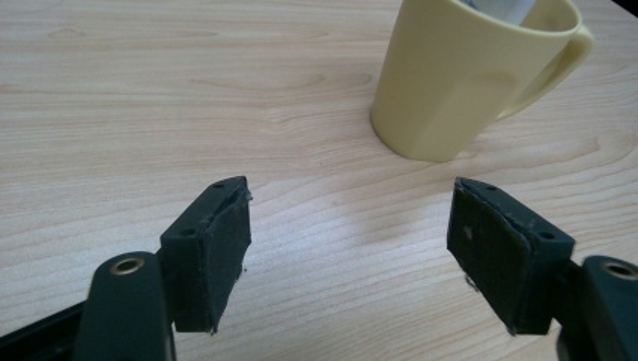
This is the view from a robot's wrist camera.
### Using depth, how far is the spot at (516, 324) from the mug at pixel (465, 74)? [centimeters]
I get 12.7 cm.

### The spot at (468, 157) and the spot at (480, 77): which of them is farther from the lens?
That would be the spot at (468, 157).

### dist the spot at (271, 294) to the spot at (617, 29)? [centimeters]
Somewhere around 58.9 cm.

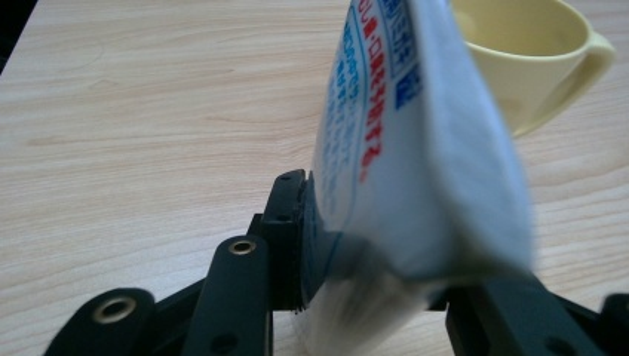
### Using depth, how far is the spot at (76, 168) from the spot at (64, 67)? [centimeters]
I get 11.9 cm.

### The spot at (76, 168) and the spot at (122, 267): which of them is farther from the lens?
That would be the spot at (76, 168).

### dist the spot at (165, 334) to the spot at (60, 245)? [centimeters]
Somewhere around 15.9 cm.

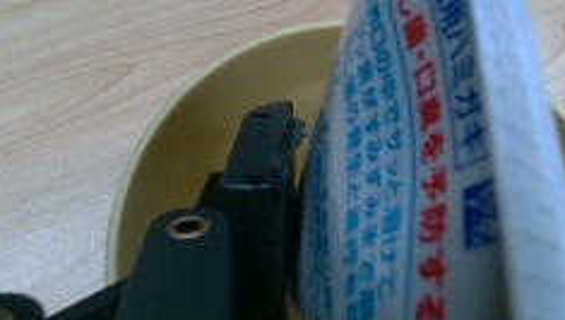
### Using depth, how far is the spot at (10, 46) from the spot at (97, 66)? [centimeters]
I get 3.9 cm.

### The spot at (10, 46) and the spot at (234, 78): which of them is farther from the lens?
That would be the spot at (10, 46).

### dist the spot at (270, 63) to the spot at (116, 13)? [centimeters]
Somewhere around 16.2 cm.

